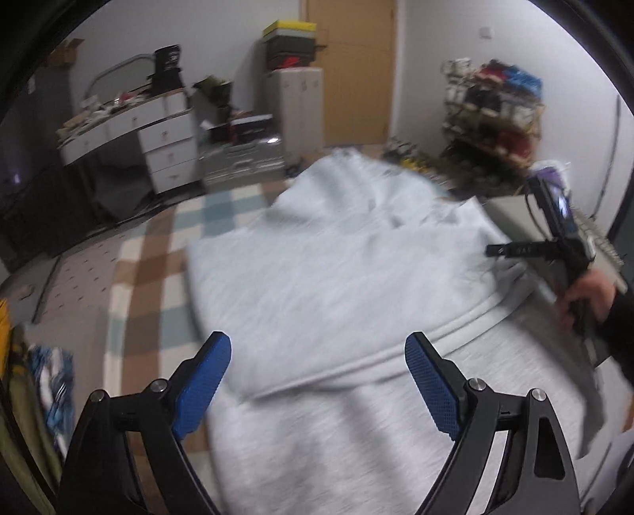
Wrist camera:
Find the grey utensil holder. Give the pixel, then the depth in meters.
The camera can't see the grey utensil holder from here.
